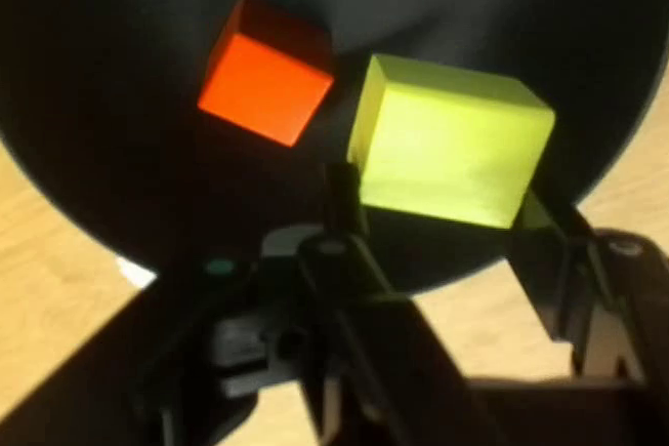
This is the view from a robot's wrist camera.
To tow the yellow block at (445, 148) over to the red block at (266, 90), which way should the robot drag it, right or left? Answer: left
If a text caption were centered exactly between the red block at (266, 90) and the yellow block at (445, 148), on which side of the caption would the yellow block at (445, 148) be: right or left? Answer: right
